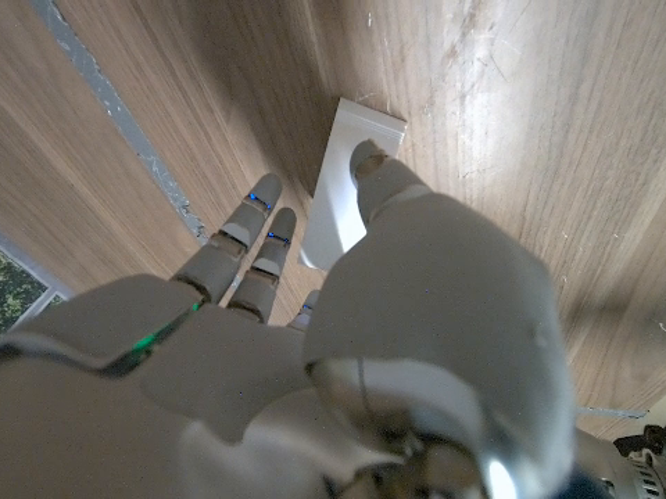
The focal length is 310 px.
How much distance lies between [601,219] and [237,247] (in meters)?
0.248

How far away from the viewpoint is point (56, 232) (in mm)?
327

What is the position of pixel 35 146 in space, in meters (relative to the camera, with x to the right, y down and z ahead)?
(-0.251, -0.080, 0.250)

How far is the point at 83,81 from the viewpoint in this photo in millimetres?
207

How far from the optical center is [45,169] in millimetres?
267

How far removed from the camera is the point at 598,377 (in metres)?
0.362

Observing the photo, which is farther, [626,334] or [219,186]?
[626,334]

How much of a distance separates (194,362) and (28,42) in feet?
0.857

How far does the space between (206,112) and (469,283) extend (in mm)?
211

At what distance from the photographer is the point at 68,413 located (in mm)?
47

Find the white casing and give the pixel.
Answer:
(344, 187)

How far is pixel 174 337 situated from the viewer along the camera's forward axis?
0.210 feet

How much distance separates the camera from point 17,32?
0.627 feet

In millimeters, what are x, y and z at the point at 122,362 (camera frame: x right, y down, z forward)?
(-40, 20, 56)

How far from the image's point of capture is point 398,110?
195 mm

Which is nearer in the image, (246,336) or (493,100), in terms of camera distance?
(246,336)

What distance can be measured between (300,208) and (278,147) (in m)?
0.052
